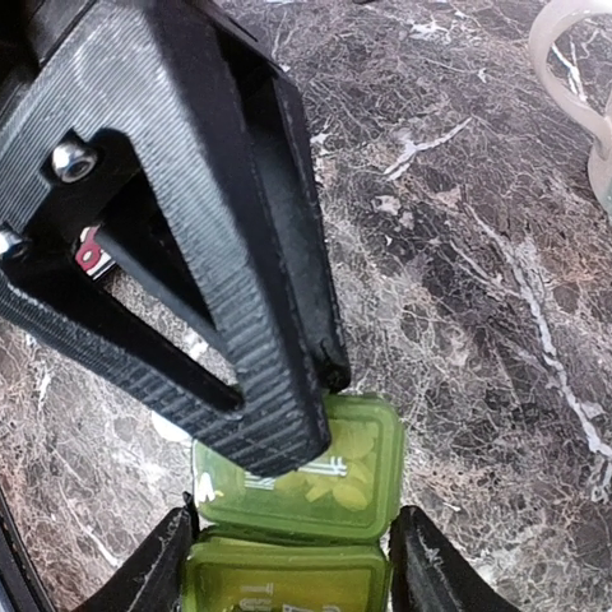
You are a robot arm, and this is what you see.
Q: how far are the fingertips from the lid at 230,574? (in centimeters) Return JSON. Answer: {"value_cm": 2.4}
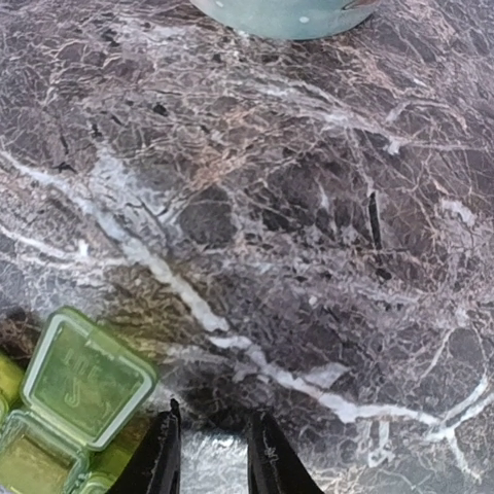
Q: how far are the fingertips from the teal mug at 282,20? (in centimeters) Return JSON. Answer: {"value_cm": 11.6}
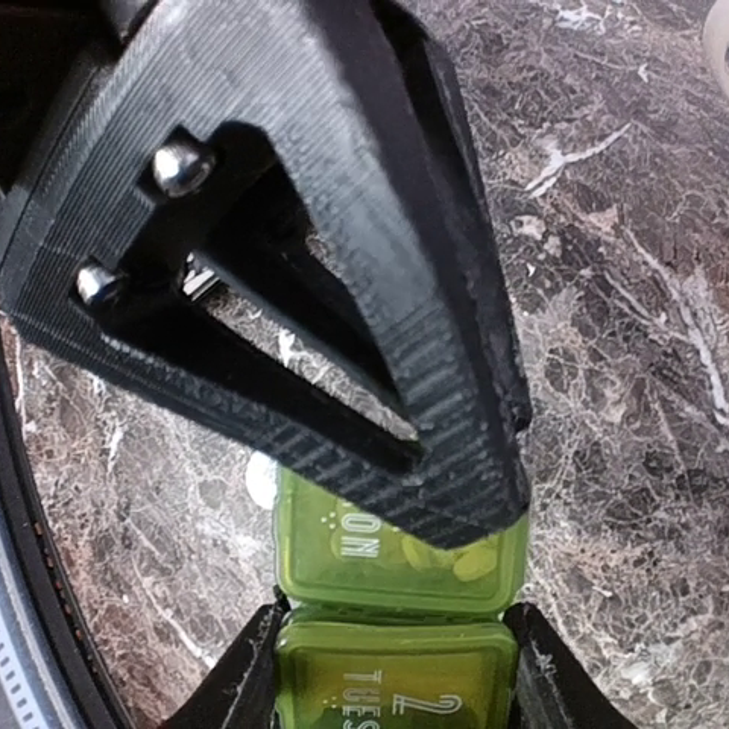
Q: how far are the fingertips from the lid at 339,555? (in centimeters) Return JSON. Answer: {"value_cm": 2.5}
